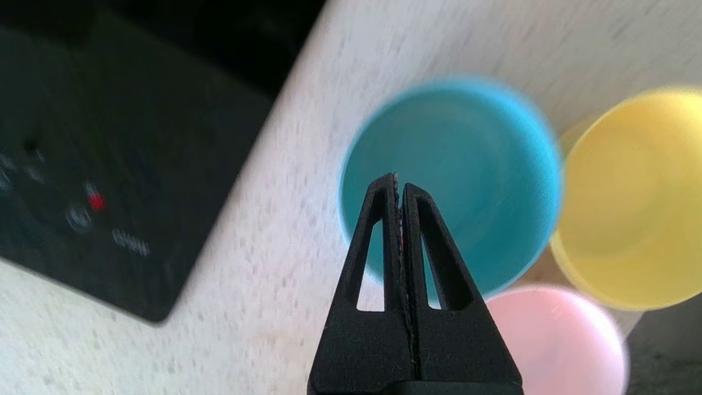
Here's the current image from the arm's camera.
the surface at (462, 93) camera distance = 8.0 inches
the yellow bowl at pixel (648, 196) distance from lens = 10.0 inches
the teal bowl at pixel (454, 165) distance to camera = 9.2 inches
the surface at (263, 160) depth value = 9.2 inches
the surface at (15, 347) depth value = 9.5 inches
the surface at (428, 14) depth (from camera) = 8.9 inches
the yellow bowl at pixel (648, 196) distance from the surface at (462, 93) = 6.0 inches
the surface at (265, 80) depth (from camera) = 8.8 inches
